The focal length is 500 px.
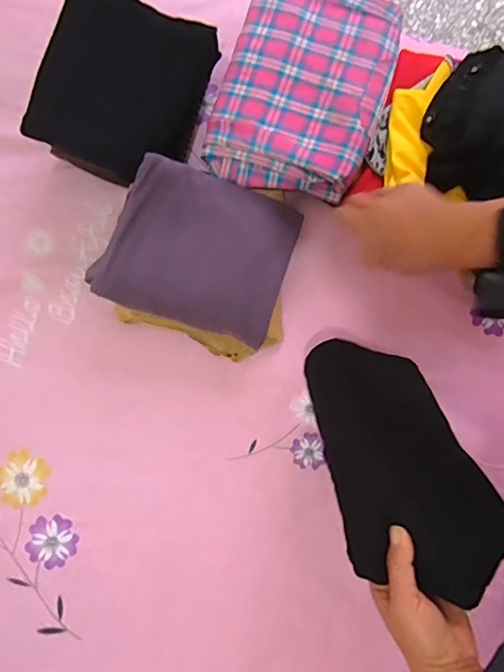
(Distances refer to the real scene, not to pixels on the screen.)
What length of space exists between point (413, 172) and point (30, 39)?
0.537 meters

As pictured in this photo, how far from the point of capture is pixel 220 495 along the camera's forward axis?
637mm

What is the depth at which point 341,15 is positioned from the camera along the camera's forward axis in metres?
0.584

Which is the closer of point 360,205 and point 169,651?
point 360,205

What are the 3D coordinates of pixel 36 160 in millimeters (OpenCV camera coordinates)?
(-286, -234, 654)

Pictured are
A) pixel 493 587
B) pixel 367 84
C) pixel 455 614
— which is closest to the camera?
pixel 455 614

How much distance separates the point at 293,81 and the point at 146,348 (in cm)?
37.5

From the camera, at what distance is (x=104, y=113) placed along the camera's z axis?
62.0 cm

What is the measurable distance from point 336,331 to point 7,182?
0.478 m

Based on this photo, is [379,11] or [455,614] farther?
[379,11]

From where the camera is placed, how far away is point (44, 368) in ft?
2.136

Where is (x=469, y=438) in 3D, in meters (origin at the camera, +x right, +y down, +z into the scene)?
(0.269, 0.126, 0.627)

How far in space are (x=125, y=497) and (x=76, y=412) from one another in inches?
4.86

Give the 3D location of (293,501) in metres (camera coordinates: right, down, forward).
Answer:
(0.052, 0.204, 0.636)

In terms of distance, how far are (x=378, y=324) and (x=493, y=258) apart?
9.74 inches

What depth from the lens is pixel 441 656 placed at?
40.5 centimetres

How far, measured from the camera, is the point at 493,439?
0.627 meters

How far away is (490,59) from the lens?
59.8 centimetres

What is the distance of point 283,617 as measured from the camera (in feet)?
2.047

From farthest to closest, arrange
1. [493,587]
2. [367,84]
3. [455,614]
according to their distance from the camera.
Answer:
[493,587]
[367,84]
[455,614]

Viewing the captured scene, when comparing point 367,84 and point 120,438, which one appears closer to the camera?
point 367,84

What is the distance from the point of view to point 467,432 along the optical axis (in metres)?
0.629

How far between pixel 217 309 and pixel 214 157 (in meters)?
0.188
